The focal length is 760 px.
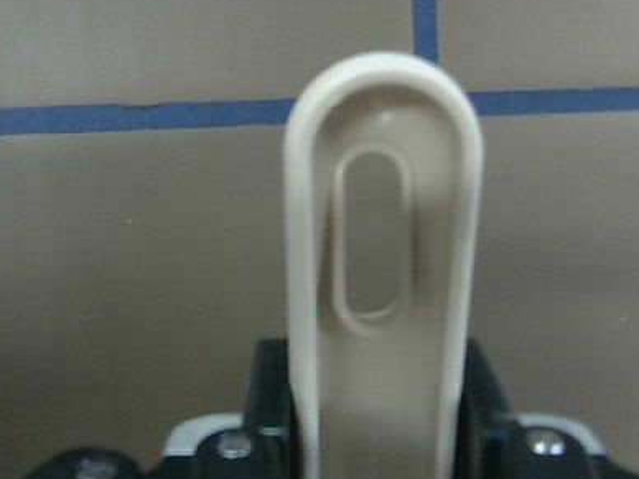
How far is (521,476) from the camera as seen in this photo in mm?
100

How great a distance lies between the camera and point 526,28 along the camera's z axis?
0.975 ft

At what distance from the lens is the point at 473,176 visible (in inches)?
5.29

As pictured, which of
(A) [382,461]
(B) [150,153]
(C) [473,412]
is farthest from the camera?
(B) [150,153]

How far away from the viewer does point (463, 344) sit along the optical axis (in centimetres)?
14.1

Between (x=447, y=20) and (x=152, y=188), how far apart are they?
130 mm

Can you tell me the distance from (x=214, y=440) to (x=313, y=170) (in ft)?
0.154

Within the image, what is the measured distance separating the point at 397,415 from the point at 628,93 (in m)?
0.207

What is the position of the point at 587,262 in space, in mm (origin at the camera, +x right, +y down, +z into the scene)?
(108, 9, 309)

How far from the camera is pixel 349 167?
0.291 metres

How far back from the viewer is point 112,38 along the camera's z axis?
277 millimetres

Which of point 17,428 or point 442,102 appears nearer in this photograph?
point 442,102

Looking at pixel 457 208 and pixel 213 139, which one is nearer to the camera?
pixel 457 208

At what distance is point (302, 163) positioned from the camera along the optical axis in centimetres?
12.7

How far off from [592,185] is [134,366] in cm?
19.3

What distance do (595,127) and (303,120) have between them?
8.40 inches

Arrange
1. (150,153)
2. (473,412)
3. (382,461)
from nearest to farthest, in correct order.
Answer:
(473,412), (382,461), (150,153)

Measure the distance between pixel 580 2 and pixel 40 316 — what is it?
0.792ft

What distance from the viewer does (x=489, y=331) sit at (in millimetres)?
306

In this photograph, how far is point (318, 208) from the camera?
0.441 ft

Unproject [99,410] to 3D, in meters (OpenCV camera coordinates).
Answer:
(-0.083, 0.065, 0.289)

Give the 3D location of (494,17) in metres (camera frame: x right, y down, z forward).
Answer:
(0.068, -0.087, 0.295)

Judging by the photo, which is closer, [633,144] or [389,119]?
[389,119]
